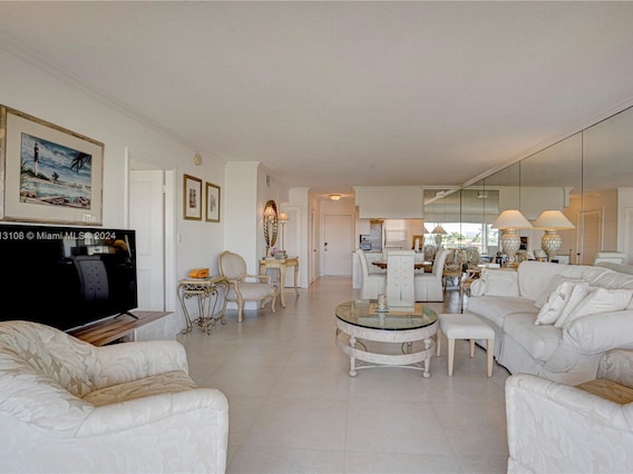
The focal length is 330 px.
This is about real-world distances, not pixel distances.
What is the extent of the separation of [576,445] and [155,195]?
4.38m

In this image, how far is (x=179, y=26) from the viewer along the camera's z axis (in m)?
1.93

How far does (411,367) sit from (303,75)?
259 centimetres

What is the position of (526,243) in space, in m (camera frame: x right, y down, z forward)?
(3.14, 0.09, 4.80)

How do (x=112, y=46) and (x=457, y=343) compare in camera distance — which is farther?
(x=457, y=343)

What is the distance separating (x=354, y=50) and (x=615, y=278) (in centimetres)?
273

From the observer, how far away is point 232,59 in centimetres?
227

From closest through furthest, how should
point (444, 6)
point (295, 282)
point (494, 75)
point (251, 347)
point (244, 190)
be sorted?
point (444, 6) → point (494, 75) → point (251, 347) → point (244, 190) → point (295, 282)

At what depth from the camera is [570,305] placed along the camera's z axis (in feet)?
8.02

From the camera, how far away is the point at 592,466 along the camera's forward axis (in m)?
1.20

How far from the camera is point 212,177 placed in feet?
16.9

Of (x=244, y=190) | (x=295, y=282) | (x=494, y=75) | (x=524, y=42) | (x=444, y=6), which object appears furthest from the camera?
(x=295, y=282)

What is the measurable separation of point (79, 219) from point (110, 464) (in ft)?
6.87

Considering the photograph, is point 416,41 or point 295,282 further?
point 295,282

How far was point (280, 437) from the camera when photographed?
198 cm

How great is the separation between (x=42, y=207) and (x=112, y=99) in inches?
45.8

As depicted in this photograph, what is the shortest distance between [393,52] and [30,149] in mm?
2517

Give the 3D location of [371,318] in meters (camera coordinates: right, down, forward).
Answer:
(0.51, 0.75, 3.00)

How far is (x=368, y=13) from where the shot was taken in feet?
5.77

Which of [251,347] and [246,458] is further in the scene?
[251,347]

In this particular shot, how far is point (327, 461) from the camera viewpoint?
5.77ft

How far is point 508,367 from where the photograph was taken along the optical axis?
2.89 m

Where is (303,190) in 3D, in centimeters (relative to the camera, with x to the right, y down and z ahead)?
(-30, -115, 818)
